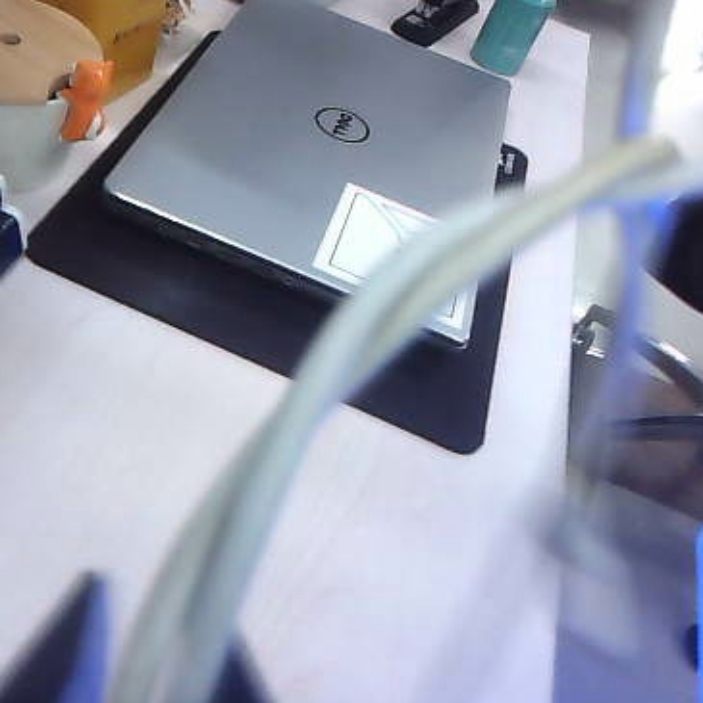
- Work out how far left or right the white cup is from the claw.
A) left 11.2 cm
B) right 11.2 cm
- A
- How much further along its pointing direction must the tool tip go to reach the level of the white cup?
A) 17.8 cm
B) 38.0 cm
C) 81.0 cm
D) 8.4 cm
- B
